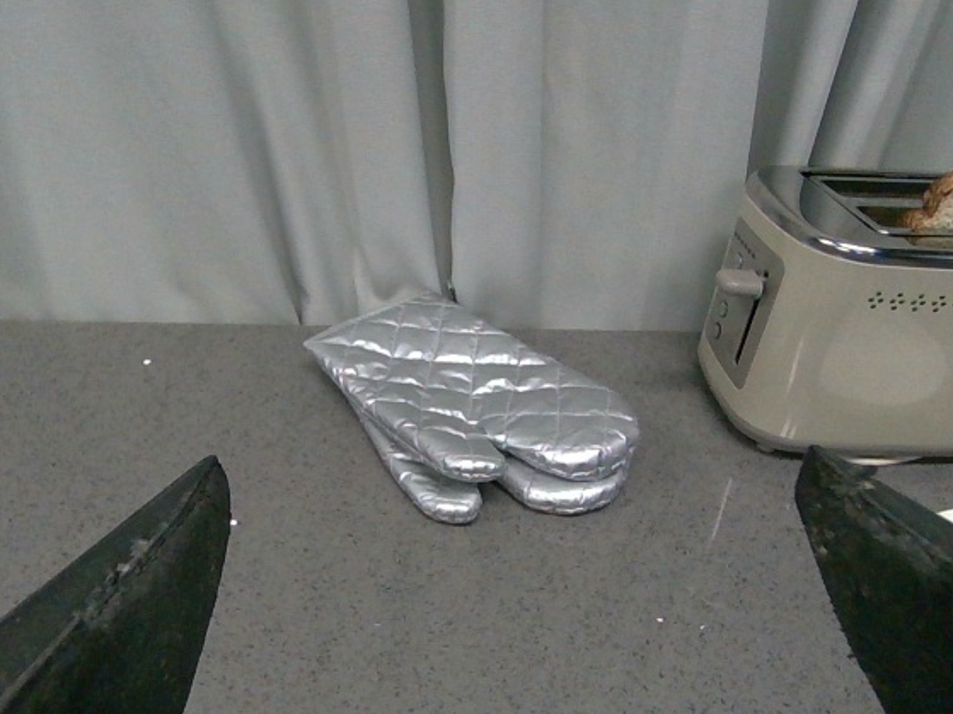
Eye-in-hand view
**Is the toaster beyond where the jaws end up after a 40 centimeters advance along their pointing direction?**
no

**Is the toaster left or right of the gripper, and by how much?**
26.3 centimeters to the right

